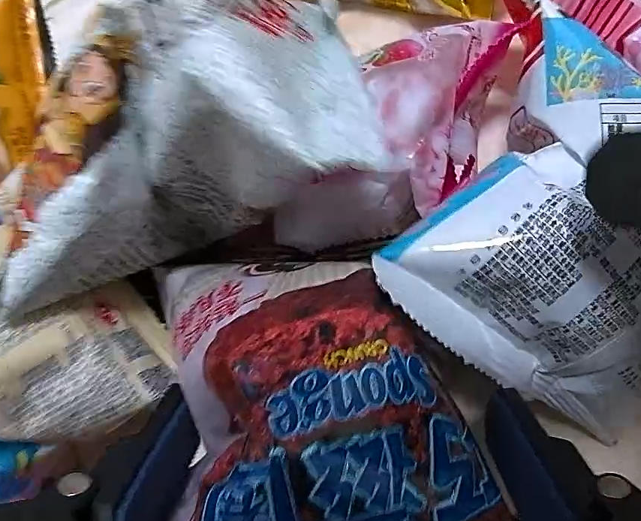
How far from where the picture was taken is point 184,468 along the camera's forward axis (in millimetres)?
89

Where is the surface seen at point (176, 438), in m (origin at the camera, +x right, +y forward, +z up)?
(-0.031, 0.090, -0.037)

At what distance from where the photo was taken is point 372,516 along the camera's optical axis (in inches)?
3.04

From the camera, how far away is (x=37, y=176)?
104 mm

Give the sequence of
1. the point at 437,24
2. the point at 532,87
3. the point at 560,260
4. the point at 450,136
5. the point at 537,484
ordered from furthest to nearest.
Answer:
1. the point at 437,24
2. the point at 450,136
3. the point at 532,87
4. the point at 560,260
5. the point at 537,484

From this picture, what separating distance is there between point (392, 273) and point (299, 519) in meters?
0.058

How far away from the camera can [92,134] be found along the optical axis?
0.100 metres

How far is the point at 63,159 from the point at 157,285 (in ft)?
0.178

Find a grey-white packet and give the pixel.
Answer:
(227, 130)

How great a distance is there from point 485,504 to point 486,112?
0.165 m

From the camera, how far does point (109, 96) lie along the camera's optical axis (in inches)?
3.87

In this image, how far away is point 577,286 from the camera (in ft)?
0.322

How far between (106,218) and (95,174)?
13 mm

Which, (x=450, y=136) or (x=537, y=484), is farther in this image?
(x=450, y=136)

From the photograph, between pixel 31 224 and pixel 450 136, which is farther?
pixel 450 136

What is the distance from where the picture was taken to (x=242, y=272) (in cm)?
13.1

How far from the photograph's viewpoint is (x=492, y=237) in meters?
0.101

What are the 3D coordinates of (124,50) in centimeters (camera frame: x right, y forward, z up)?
(-4.7, 9.5, 5.0)
